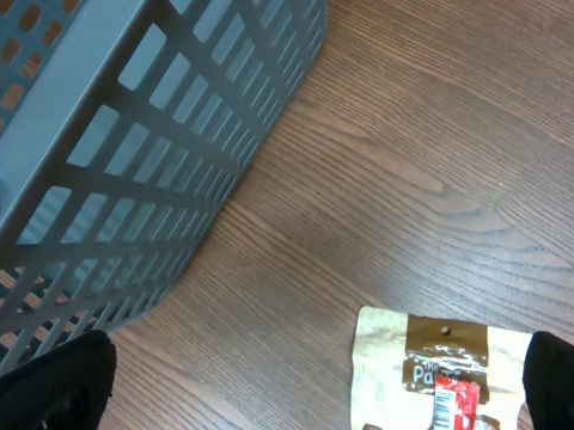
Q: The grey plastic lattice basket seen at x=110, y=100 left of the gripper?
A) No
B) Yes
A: B)
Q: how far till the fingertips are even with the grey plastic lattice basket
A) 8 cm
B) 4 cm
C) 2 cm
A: A)
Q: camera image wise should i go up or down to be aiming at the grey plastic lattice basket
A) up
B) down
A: A)
